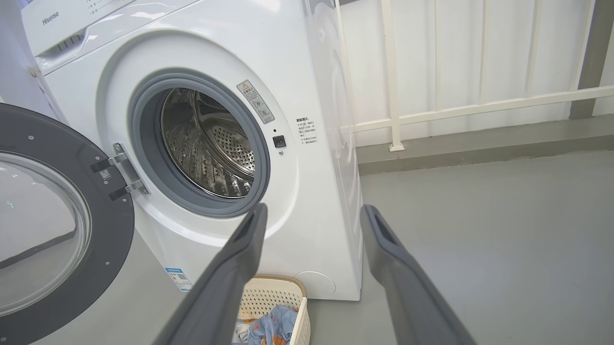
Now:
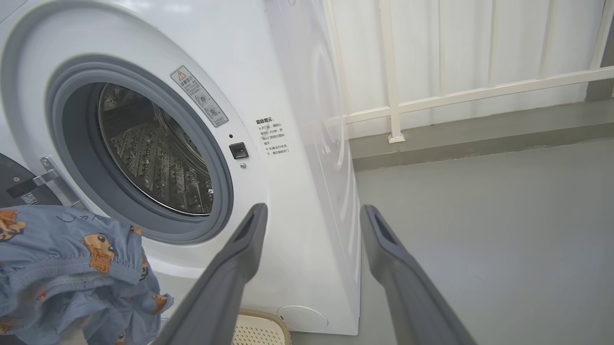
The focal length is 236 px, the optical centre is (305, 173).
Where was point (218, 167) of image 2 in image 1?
[262, 154]
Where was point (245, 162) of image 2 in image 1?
[282, 150]
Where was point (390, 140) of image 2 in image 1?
[391, 148]
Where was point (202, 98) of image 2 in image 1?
[257, 103]
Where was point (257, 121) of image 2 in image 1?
[297, 120]
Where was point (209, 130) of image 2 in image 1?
[259, 126]
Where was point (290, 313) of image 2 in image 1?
[305, 280]
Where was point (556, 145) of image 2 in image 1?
[539, 157]
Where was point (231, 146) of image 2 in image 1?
[274, 138]
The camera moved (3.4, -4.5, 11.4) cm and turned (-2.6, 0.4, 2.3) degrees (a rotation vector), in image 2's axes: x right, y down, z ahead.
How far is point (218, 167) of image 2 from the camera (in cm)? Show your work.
In image 1: (262, 154)
Lens distortion: small
Corrected for the turn = (262, 154) rotated by (2.6, -0.4, -2.3) degrees = (259, 145)
Disparity in x = 259 − 218 = 41 px
Pixels from centre = 259 − 305 = -46 px
Depth = (focal length × move right − pixels from centre × move ahead) ÷ disparity = (236 × 3.4 − (-46) × 11.4) ÷ 41 = (802.4 − (-524.4)) ÷ 41 = 1326.8 ÷ 41 = 32.4 cm
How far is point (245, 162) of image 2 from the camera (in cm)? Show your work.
In image 1: (282, 150)
Lens distortion: small
Corrected for the turn = (282, 150) rotated by (2.6, -0.4, -2.3) degrees = (279, 140)
Disparity in x = 279 − 245 = 34 px
Pixels from centre = 279 − 305 = -26 px
Depth = (focal length × move right − pixels from centre × move ahead) ÷ disparity = (236 × 3.4 − (-26) × 11.4) ÷ 34 = (802.4 − (-296.4)) ÷ 34 = 1098.8 ÷ 34 = 32.3 cm
